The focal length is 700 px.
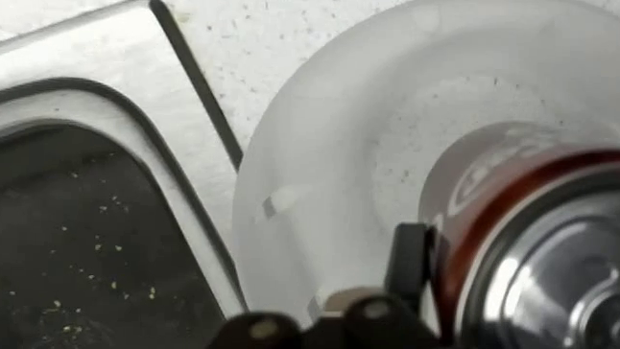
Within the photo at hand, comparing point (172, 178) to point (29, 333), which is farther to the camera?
point (29, 333)

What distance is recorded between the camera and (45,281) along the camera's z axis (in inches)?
15.91

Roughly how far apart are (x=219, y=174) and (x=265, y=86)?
0.171ft

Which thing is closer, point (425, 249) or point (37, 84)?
point (425, 249)

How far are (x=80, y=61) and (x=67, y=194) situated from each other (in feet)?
0.233

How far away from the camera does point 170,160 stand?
36.7 centimetres

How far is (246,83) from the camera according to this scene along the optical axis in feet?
1.145

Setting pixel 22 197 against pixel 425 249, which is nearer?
pixel 425 249

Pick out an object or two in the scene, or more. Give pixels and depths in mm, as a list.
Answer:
- red can (618, 288): 110 mm

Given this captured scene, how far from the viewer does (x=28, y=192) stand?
38.8cm

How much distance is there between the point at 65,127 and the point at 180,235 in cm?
7.7

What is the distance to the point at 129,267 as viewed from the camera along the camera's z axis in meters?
0.393

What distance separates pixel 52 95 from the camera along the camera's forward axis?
0.366 meters

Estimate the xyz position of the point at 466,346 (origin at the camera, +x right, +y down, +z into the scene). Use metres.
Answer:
(0.027, 0.029, 0.117)

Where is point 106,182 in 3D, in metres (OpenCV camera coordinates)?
(-0.102, 0.004, 0.379)

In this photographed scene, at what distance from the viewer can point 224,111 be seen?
0.356 metres

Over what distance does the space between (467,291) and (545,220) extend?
1.8 cm

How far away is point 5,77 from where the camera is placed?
366 millimetres
